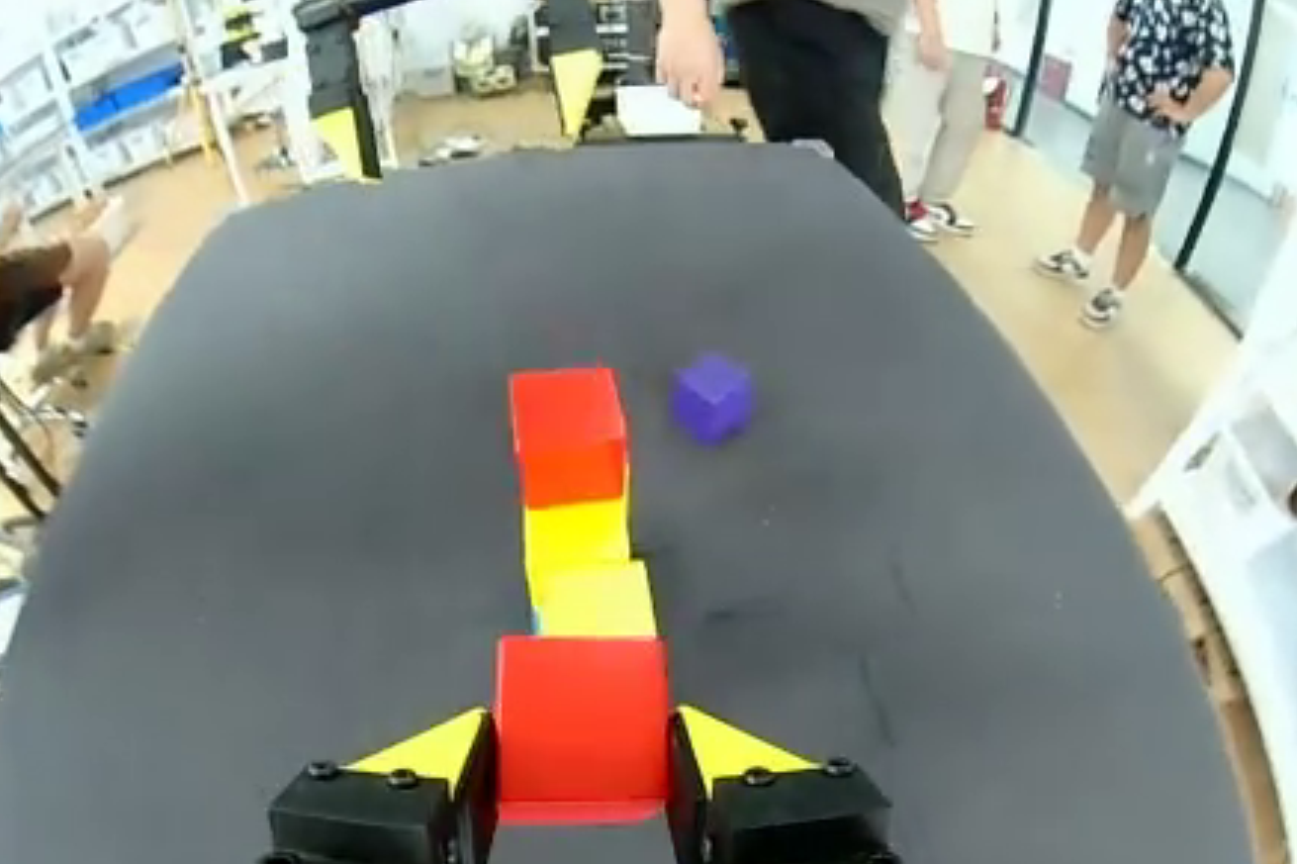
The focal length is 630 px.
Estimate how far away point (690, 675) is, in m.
0.245
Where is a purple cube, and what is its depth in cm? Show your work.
Position in the image: (713, 399)
Opposite edges: (677, 421), (750, 375)
Apparent span = √((750 - 677)² + (421 - 375)²) = 86 px
True span ≈ 4.5 cm
Distance = focal length · true span / apparent span = 630 · 4.5 / 86 = 33.0 cm
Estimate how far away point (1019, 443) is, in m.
0.318
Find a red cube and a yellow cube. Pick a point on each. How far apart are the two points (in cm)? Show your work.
Red cube: pixel (568, 420), depth ≈ 17.1 cm
Yellow cube: pixel (595, 601), depth ≈ 16.7 cm
Offset across the image ≈ 4.9 cm
Depth offset = 17.1 - 16.7 = 0.4 cm
Straight-line distance = √(offset across the image² + depth offset²) = √(4.9² + 0.4²) = 4.9 cm
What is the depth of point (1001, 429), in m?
0.326
